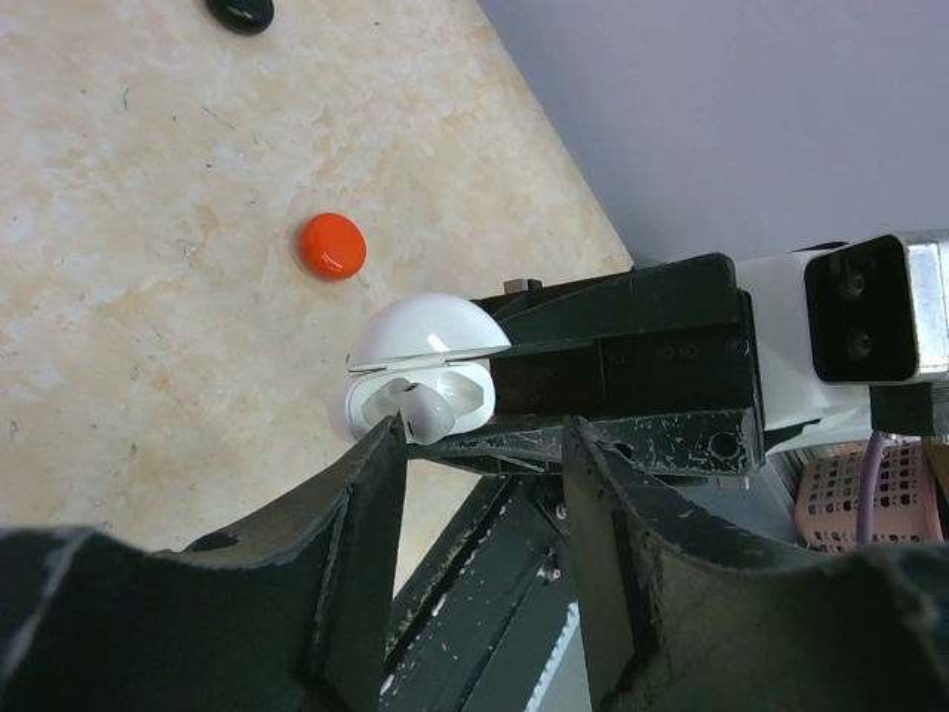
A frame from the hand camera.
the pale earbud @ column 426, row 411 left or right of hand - Left
